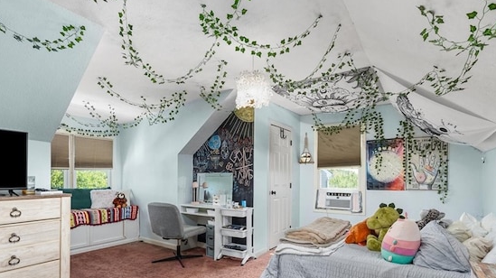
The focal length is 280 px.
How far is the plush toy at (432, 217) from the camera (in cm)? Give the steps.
Endpoints: (418, 226), (445, 213)
Physical span ≈ 32.6 cm
Span in the image = √((445 - 418)² + (226 - 213)²) = 30 px
Depth = focal length × physical span / span in the image = 280 × 32.6 / 30 = 304.3 cm
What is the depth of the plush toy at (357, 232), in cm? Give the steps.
Endpoints: (347, 233), (371, 233)
Physical span ≈ 26.0 cm
Span in the image = 371 - 347 = 24 px
Depth = focal length × physical span / span in the image = 280 × 26.0 / 24 = 303.3 cm
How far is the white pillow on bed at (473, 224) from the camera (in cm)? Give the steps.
Endpoints: (462, 213), (483, 236)
Physical span ≈ 30.1 cm
Span in the image = √((483 - 462)² + (236 - 213)²) = 31 px
Depth = focal length × physical span / span in the image = 280 × 30.1 / 31 = 271.9 cm
